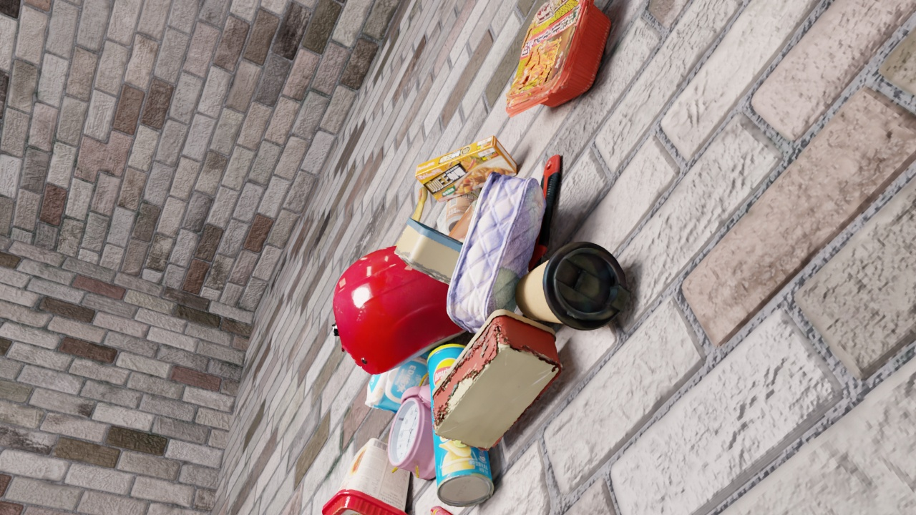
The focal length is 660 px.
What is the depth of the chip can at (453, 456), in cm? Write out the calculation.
Edge pixels: (454, 343), (466, 506)
Physical span across the line of sight ≈ 21.5 cm
Span in the image = √((466 − 454)² + (506 − 343)²) = 163 px
Distance = focal length × physical span ÷ span in the image = 660 × 21.5 ÷ 163 = 87.1 cm
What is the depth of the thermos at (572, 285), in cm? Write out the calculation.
Edge pixels: (515, 292), (628, 291)
Physical span across the line of sight ≈ 12.5 cm
Span in the image = √((628 − 515)² + (292 − 291)²) = 113 px
Distance = focal length × physical span ÷ span in the image = 660 × 12.5 ÷ 113 = 73.0 cm
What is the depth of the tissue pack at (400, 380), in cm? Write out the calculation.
Edge pixels: (365, 401), (427, 376)
Physical span across the line of sight ≈ 10.9 cm
Span in the image = √((427 − 365)² + (401 − 376)²) = 67 px
Distance = focal length × physical span ÷ span in the image = 660 × 10.9 ÷ 67 = 107.4 cm
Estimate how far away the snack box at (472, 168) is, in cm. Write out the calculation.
Edge pixels: (425, 187), (509, 154)
Physical span across the line of sight ≈ 14.7 cm
Span in the image = √((509 − 425)² + (187 − 154)²) = 90 px
Distance = focal length × physical span ÷ span in the image = 660 × 14.7 ÷ 90 = 107.8 cm
